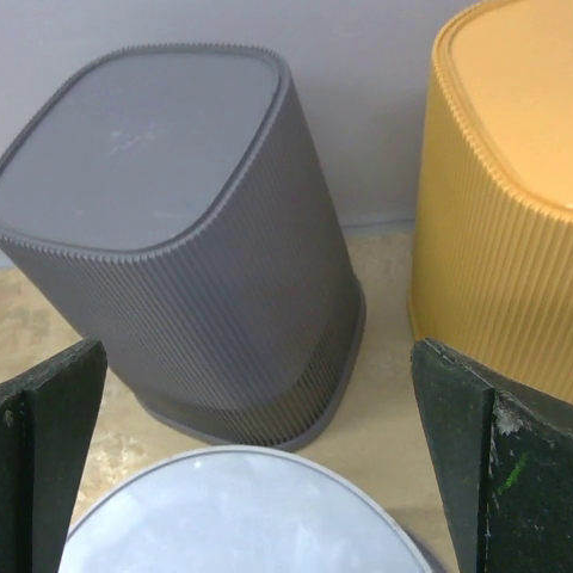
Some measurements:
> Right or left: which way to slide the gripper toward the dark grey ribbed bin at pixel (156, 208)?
left
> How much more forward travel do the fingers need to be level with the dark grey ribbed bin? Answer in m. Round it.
about 0.15 m
